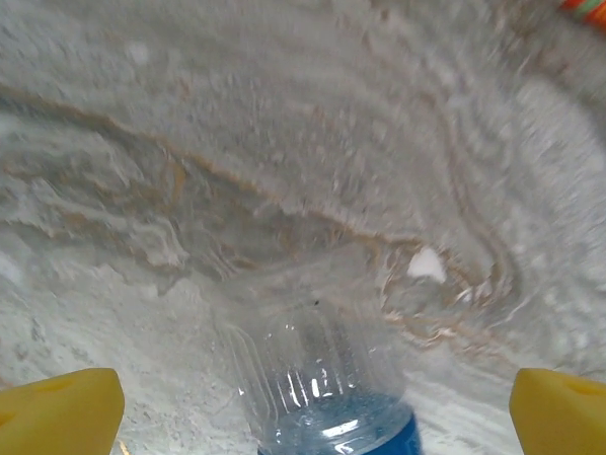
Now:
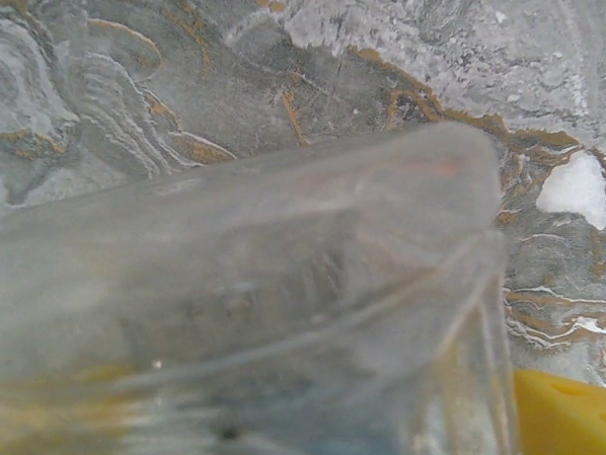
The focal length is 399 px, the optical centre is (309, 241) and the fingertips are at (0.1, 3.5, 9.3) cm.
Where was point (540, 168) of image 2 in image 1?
[407, 256]
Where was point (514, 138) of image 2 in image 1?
[391, 244]
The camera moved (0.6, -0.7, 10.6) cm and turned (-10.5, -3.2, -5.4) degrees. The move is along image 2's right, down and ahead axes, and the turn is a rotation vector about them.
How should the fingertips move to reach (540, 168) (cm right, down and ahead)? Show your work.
Match in image 1: (407, 256)
Lens distortion: small
With the camera's turn undone = (407, 256) rotated by (10.5, 3.2, 5.4) degrees = (433, 193)
Parallax in x = 433 - 540 = -107 px
Pixels from centre = 433 - 309 = 124 px
Depth = (focal length · move right - pixels from centre · move ahead) / parallax = (399 · 0.6 - 124 · 10.6) / (-107) = (239.4 - 1314.4) / (-107) = -1075 / (-107) = 10.0 cm
Right of the camera = (x - centre x) · depth / focal length = (540 - 309) · 10.0 / 399 = 5.8 cm
Down from the camera = (y - centre y) · depth / focal length = (168 - 241) · 10.0 / 399 = -1.8 cm
Offset = (right, down, depth) - fingertips = (5.8, -1.8, 10.0) - (0.1, 3.5, 9.3) = (5.7, -5.3, 0.7) cm
Between the fingers? no
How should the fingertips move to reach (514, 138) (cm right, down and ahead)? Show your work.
Match in image 1: (391, 244)
Lens distortion: small
With the camera's turn undone = (391, 244) rotated by (10.5, 3.2, 5.4) degrees = (419, 179)
Parallax in x = 419 - 514 = -95 px
Pixels from centre = 419 - 309 = 110 px
Depth = (focal length · move right - pixels from centre · move ahead) / parallax = (399 · 0.6 - 110 · 10.6) / (-95) = (239.4 - 1166) / (-95) = -926.6 / (-95) = 9.8 cm
Right of the camera = (x - centre x) · depth / focal length = (514 - 309) · 9.8 / 399 = 5.0 cm
Down from the camera = (y - centre y) · depth / focal length = (138 - 241) · 9.8 / 399 = -2.5 cm
Offset = (right, down, depth) - fingertips = (5.0, -2.5, 9.8) - (0.1, 3.5, 9.3) = (4.9, -6.0, 0.5) cm
Between the fingers? no
